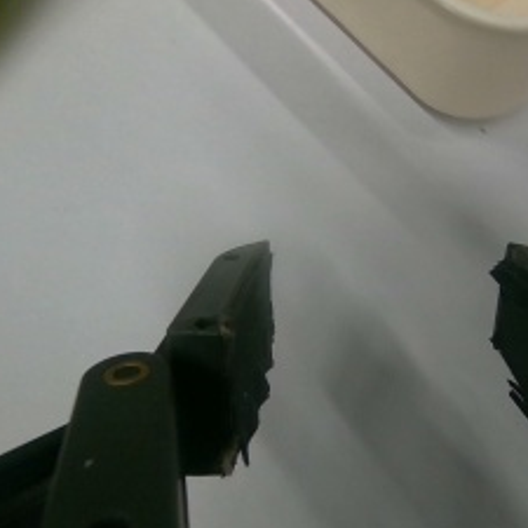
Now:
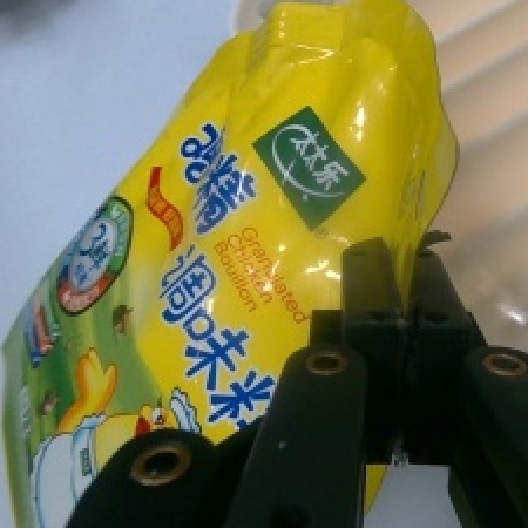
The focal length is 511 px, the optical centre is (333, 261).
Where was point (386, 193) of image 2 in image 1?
out of view
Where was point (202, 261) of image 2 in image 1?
out of view
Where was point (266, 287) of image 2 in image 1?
out of view
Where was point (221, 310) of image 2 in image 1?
out of view
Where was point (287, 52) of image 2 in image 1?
out of view
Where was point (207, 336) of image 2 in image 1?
out of view
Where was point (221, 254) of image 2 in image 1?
out of view
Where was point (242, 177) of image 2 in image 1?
out of view
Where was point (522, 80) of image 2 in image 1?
out of view
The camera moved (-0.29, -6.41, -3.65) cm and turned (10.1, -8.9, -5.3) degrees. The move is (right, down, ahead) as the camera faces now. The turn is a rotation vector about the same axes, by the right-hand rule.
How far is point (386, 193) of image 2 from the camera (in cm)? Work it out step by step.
Same point in image 1: out of view, so can't triangulate
Depth ≈ 11.0 cm
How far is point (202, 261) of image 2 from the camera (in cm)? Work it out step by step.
Same point in image 1: out of view, so can't triangulate
Depth ≈ 11.7 cm
